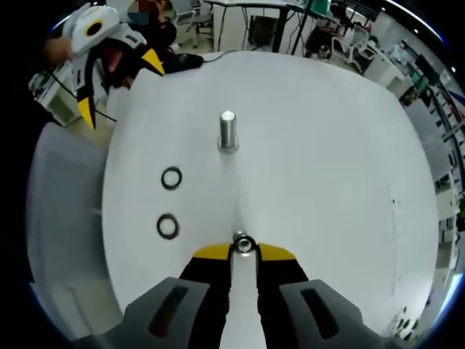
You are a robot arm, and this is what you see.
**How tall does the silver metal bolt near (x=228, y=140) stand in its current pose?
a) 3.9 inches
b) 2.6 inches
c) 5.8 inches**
b

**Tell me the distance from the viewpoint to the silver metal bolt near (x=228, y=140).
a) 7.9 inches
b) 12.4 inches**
a

